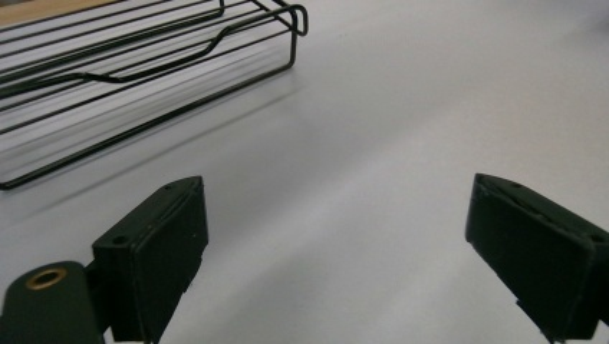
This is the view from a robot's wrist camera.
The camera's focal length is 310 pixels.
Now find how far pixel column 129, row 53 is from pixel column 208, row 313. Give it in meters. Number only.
0.218
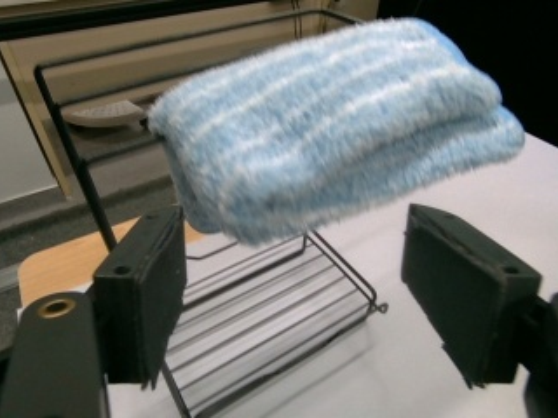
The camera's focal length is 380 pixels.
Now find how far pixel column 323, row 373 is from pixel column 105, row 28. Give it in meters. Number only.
1.247
